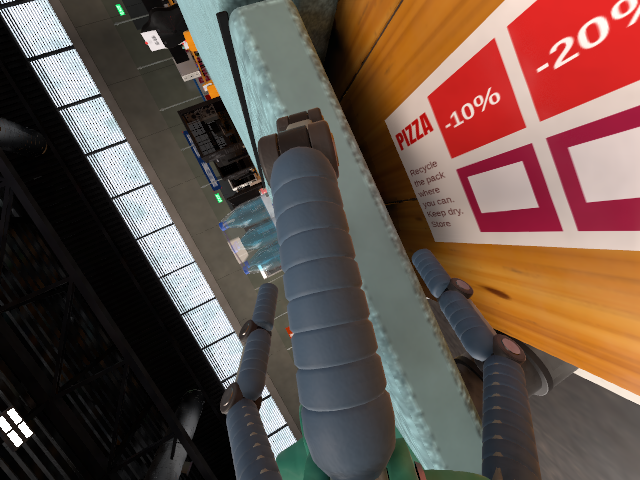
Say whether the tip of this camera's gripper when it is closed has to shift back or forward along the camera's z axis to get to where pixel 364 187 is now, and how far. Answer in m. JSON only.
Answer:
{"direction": "forward", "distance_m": 0.075}

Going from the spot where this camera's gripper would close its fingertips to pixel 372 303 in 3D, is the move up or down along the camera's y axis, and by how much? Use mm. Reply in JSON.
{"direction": "down", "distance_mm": 67}

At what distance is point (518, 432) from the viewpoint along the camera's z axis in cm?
8.5

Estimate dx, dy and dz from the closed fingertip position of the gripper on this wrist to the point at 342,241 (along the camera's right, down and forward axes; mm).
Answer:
(-5, 3, -129)

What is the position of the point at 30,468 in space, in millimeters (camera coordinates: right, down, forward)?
(-8415, 6642, 7063)

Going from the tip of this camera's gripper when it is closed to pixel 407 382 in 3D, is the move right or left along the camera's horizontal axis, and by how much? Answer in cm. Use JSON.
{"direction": "right", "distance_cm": 7.9}

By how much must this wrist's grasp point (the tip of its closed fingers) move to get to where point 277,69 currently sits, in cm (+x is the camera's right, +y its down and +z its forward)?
(-5.2, -16.8, 6.8)

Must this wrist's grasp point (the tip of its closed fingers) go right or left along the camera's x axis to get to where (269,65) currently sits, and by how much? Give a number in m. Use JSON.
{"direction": "left", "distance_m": 0.060}

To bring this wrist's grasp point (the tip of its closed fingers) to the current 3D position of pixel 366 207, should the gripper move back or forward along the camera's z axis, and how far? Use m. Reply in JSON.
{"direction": "forward", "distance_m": 0.074}

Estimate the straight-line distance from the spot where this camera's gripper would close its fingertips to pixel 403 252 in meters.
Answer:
0.114

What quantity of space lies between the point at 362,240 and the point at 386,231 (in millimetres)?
28

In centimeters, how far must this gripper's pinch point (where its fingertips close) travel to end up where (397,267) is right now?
10.8

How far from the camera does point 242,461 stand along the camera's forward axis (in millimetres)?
99

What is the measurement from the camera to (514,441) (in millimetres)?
83

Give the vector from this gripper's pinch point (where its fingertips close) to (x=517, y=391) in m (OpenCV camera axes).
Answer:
(0.071, 0.064, -0.077)

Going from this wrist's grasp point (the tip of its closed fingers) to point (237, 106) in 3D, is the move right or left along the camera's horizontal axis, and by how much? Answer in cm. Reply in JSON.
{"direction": "left", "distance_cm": 18.5}

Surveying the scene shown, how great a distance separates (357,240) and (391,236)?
0.122ft

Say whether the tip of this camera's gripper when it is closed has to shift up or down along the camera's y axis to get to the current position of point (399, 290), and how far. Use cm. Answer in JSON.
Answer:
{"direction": "down", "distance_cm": 5.5}

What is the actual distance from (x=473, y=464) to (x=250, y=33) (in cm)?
49.5

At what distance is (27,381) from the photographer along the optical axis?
25.345ft
